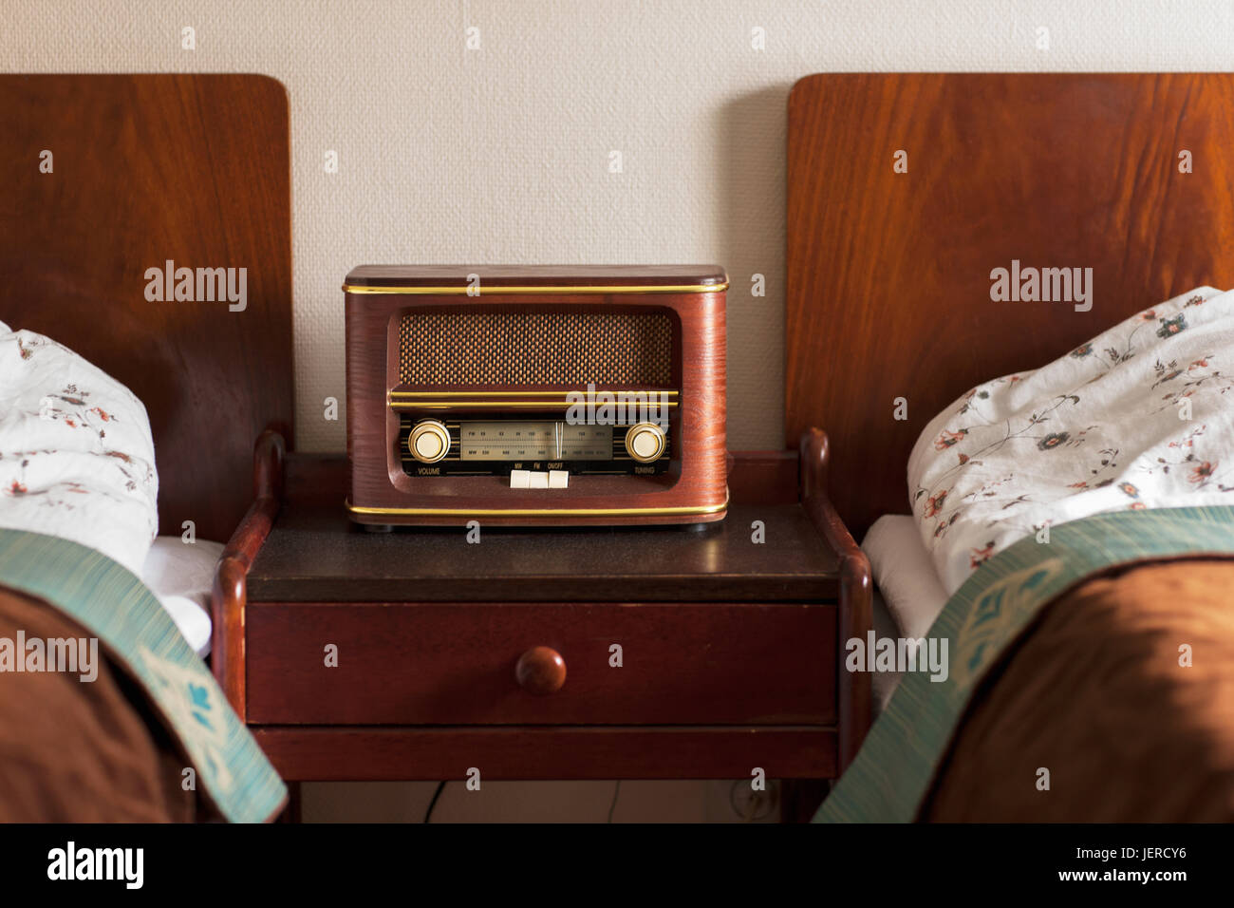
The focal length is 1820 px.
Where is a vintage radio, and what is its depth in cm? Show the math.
Location: (535, 395)
Edges: (346, 391), (720, 395)
Size in the image = sqrt((720 - 346)**2 + (395 - 391)**2) = 374 px
Actual size ~ 30.9 cm
Distance from the camera = focal length * actual size / size in the image = 1820 * 30.9 / 374 = 150.4 cm
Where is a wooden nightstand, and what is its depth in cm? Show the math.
Location: (541, 615)
Edges: (215, 640), (862, 635)
Size in the image = sqrt((862 - 215)**2 + (640 - 635)**2) = 647 px
Actual size ~ 50.5 cm
Distance from the camera = focal length * actual size / size in the image = 1820 * 50.5 / 647 = 142.1 cm
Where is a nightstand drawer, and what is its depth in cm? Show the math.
Location: (497, 643)
Edges: (251, 662), (833, 662)
Size in the image = 833 - 251 = 582 px
Actual size ~ 45.4 cm
Distance from the camera = focal length * actual size / size in the image = 1820 * 45.4 / 582 = 142.0 cm
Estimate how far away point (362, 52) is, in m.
1.67
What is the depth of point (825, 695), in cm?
142.4
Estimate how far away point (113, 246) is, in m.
1.67
